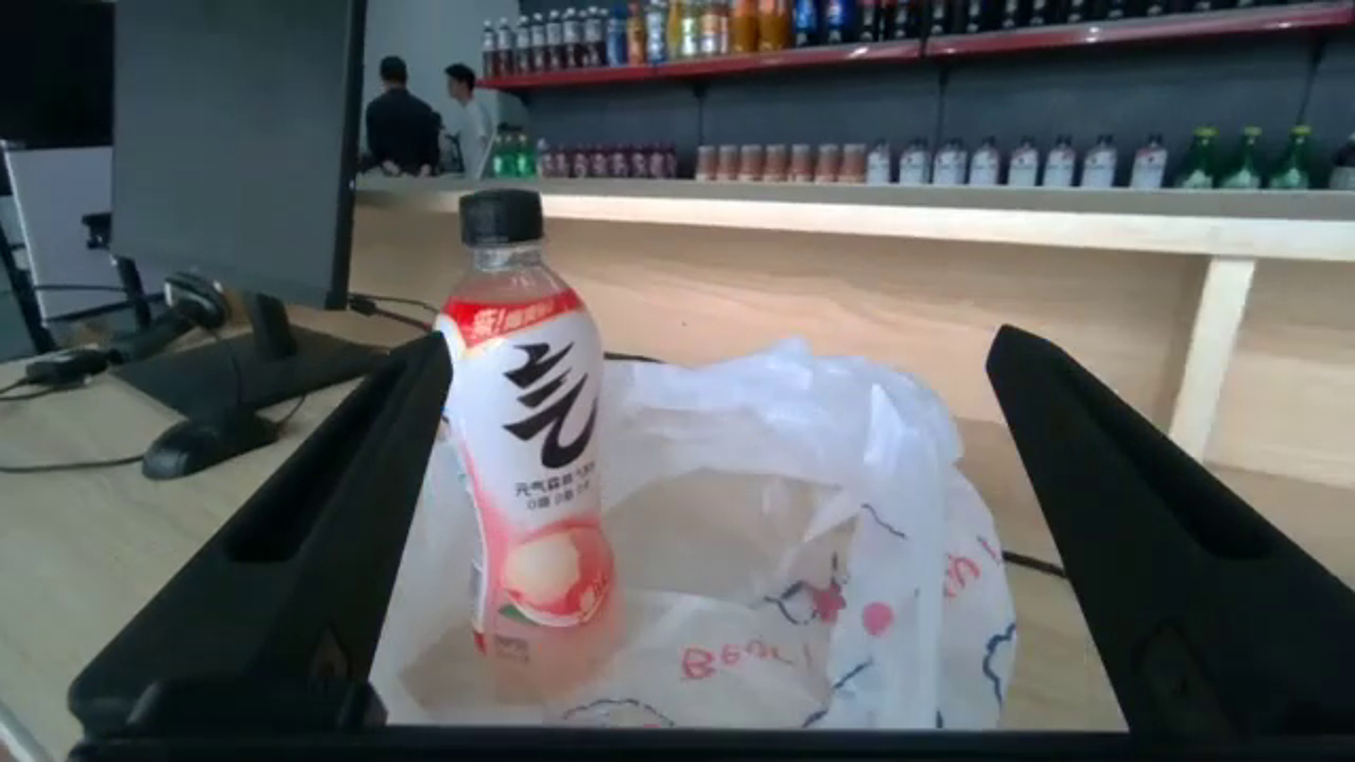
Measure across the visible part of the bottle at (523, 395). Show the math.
True size ≈ 19.6 cm
Edges: (509, 188), (543, 666)
Size in pixels = √((543 - 509)² + (666 - 188)²) = 479 px
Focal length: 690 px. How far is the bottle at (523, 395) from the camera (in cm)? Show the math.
Depth = focal length · true size / size in pixels = 690 · 19.6 / 479 = 28.2 cm
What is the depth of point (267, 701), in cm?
6.1
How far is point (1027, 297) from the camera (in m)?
0.456
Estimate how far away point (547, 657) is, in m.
0.289
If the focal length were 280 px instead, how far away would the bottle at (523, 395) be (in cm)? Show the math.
Depth = focal length · true size / size in pixels = 280 · 19.6 / 479 = 11.5 cm
